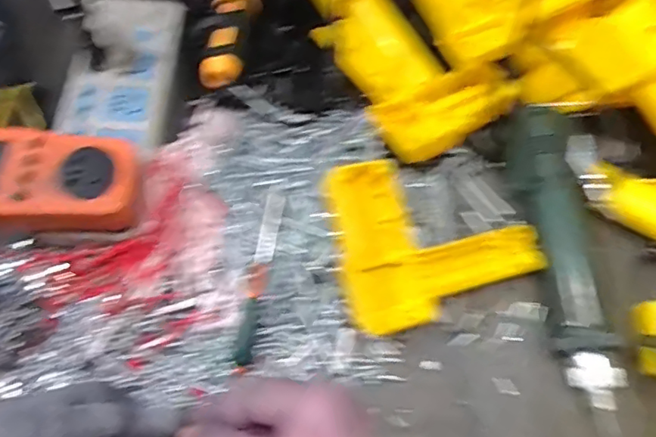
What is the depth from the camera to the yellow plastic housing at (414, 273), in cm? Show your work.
Opposite edges: (338, 258), (545, 259)
Real span across the line of sight ≈ 14.9 cm
Apparent span = √((545 − 338)² + (259 − 258)²) = 207 px
Focal length ≈ 550 px
Distance = focal length × real span / apparent span = 550 × 14.9 / 207 = 39.6 cm
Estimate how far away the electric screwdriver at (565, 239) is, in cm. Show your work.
Opposite edges: (528, 105), (596, 407)
Real span across the line of sight ≈ 22.6 cm
Apparent span = √((596 − 528)² + (407 − 105)²) = 310 px
Distance = focal length × real span / apparent span = 550 × 22.6 / 310 = 40.1 cm
